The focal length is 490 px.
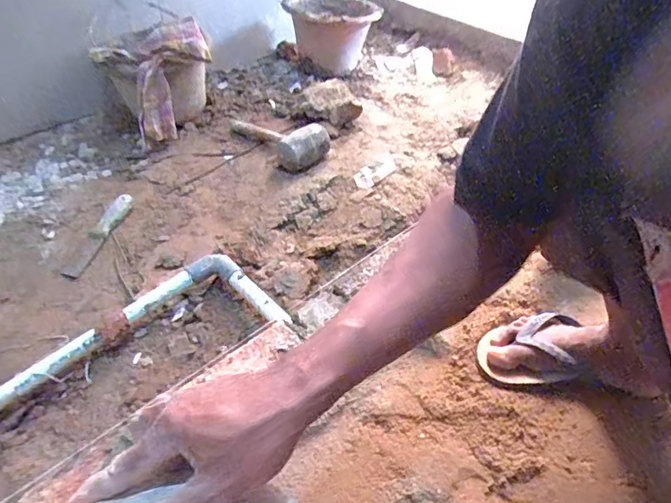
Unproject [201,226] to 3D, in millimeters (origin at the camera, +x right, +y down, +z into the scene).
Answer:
(-241, -45, 889)

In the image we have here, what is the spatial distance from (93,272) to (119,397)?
246mm

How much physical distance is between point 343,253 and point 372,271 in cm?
10.3

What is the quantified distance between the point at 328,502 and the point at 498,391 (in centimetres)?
25.1

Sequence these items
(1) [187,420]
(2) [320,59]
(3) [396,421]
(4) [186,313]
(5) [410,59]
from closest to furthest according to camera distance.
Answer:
(1) [187,420] → (3) [396,421] → (4) [186,313] → (2) [320,59] → (5) [410,59]

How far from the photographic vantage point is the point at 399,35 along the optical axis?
149.3cm

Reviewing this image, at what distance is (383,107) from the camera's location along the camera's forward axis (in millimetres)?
1203

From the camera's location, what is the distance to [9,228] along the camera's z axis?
88.1 cm

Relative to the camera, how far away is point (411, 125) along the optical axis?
1.164 m

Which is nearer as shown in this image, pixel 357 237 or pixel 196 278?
pixel 196 278

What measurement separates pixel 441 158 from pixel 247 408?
85.0cm

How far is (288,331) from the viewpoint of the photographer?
649 millimetres

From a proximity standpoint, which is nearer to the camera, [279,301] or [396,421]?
[396,421]

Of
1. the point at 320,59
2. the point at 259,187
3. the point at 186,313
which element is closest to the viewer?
the point at 186,313

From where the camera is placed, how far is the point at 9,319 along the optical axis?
2.457ft

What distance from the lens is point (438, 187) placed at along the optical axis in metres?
0.980

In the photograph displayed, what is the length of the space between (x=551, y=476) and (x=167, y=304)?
57.7 centimetres

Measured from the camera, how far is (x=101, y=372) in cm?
68.2

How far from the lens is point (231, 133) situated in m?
1.131

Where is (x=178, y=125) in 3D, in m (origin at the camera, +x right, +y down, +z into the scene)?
(-0.357, -0.288, 1.126)

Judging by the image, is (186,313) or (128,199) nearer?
(186,313)

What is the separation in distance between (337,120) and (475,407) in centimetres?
72.4

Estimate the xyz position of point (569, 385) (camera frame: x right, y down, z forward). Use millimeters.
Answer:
(296, 170, 618)
